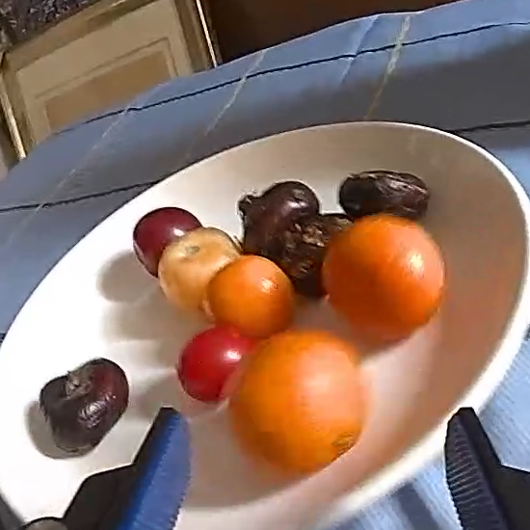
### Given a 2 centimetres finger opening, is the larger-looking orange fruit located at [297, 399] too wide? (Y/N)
Y

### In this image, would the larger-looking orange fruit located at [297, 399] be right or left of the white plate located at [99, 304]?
right

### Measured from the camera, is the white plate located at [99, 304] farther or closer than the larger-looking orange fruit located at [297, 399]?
farther

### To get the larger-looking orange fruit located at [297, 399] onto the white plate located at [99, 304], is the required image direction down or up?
up

